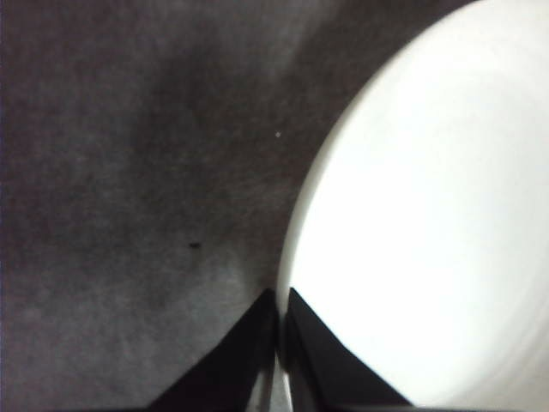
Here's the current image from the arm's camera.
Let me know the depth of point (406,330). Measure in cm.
It's 18.8 cm away.
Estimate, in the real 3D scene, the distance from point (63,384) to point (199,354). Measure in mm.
Estimated: 44 mm.
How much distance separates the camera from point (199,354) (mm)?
Looks like 146 mm.
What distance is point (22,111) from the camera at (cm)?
About 10.2 cm.
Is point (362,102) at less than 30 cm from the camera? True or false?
True
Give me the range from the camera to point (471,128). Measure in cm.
About 16.9 cm from the camera.
